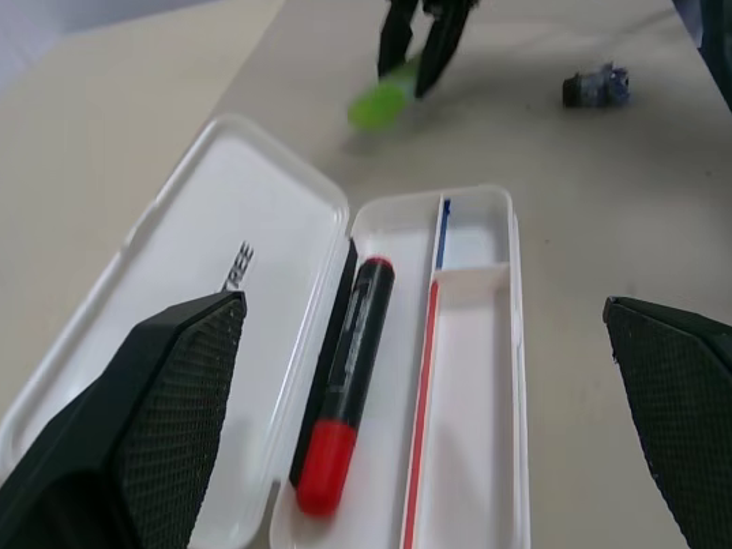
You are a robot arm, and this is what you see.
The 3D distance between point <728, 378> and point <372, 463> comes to 15.8 cm.
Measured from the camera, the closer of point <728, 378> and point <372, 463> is point <728, 378>.
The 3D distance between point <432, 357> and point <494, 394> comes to 3.0 cm.
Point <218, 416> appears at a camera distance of 9.0 cm.
